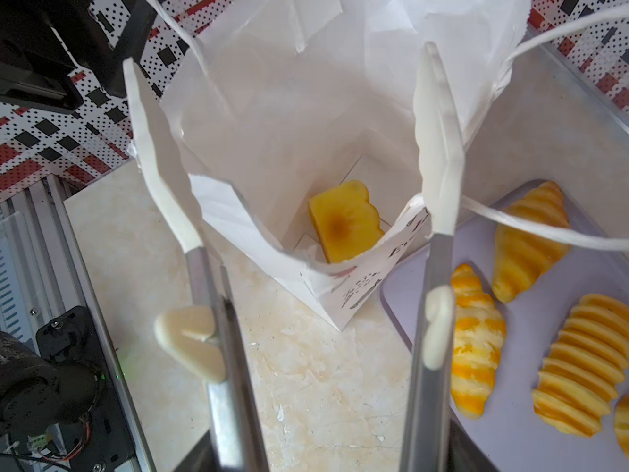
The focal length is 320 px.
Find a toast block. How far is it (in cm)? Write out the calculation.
Pixel: (347, 221)
Edges: (316, 233), (376, 209)
Size in pixels = √((376 − 316)² + (233 − 209)²) = 65 px
Real size ≈ 7.2 cm
Distance = focal length × real size ÷ size in pixels = 320 × 7.2 ÷ 65 = 35.4 cm
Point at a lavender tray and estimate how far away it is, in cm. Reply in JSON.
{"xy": [533, 458], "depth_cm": 33.8}
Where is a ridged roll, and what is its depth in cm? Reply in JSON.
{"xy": [585, 363], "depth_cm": 32.5}
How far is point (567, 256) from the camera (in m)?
0.39
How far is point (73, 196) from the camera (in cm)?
47.7
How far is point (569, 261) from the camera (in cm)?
38.5
